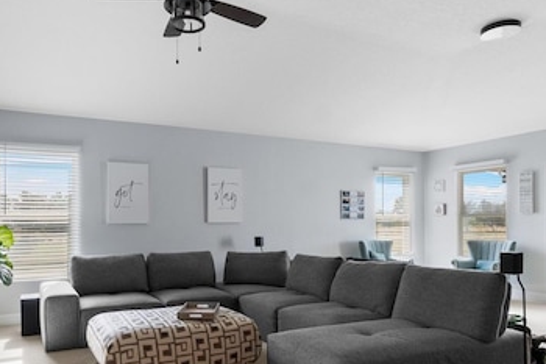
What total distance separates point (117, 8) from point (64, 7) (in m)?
0.43

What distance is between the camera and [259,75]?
5.16m

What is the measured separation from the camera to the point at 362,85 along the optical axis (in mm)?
5640

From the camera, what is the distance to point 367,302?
384 centimetres

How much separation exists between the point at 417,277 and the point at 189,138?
394 cm

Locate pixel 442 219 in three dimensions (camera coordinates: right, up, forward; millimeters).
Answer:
(3097, -734, 8230)

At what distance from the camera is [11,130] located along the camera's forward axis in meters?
5.24

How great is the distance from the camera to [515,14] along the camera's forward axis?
4.19 meters

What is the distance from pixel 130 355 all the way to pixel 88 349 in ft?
4.52

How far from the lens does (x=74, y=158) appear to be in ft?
18.2

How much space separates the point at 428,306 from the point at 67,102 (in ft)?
14.7

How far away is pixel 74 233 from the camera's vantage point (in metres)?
5.46

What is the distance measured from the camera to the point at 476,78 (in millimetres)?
5516

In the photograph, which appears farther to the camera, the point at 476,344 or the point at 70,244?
the point at 70,244

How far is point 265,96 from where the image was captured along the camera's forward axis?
565cm

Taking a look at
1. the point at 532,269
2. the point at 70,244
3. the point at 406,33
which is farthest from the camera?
the point at 532,269

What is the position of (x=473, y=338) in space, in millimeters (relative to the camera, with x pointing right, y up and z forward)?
(1339, -1058, 2910)

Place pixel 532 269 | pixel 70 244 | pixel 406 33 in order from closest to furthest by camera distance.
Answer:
1. pixel 406 33
2. pixel 70 244
3. pixel 532 269

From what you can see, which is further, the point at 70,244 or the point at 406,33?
the point at 70,244

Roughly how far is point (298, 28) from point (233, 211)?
9.72ft

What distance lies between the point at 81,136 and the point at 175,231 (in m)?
1.75

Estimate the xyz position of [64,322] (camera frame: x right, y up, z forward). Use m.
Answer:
(-1.98, -1.34, 3.90)

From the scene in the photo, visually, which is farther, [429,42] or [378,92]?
[378,92]
